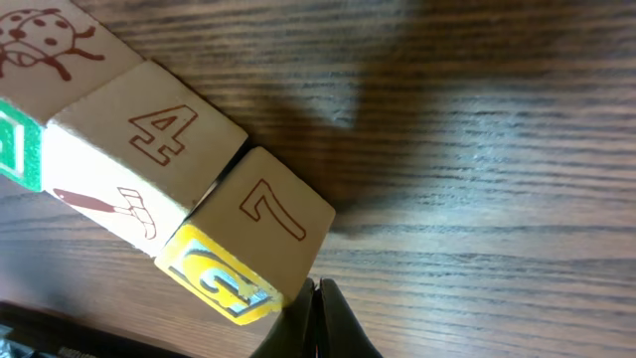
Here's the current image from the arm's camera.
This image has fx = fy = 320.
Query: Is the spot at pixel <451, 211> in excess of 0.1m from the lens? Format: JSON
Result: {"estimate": false}
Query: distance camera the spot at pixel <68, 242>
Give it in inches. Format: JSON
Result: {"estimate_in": 6.9}
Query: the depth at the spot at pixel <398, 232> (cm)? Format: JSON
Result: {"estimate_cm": 9.4}
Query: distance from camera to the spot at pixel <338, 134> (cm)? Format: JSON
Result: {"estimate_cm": 7.8}
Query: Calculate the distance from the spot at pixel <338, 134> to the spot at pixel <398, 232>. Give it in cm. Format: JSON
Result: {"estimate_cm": 3.6}
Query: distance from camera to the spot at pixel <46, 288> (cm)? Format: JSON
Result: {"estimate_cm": 25.3}
